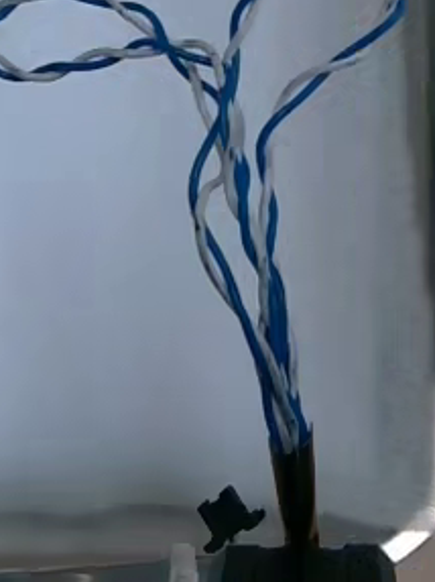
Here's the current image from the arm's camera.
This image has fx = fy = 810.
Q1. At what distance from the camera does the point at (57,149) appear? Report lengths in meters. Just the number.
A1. 0.240

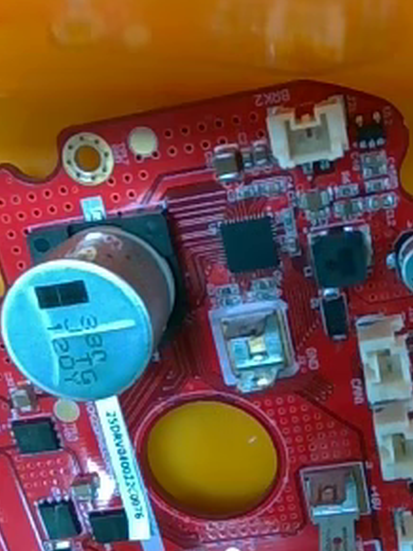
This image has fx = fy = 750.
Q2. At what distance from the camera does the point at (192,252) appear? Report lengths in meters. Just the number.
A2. 0.100

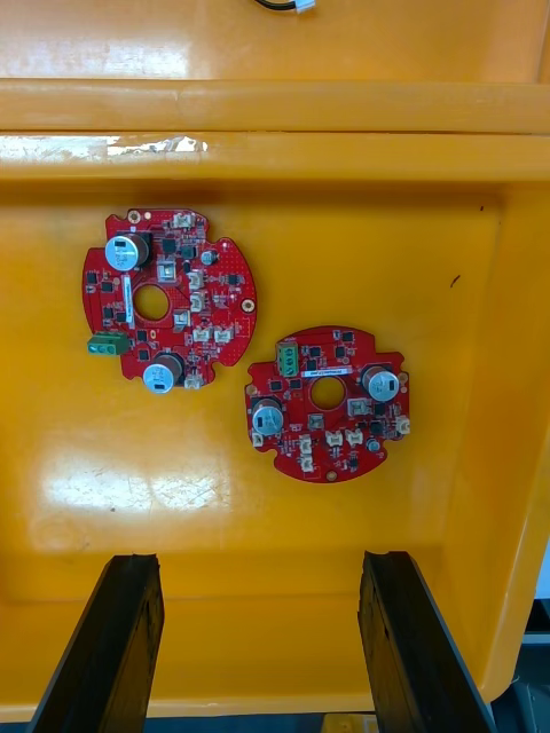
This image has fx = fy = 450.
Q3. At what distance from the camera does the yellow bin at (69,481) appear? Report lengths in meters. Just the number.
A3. 0.274

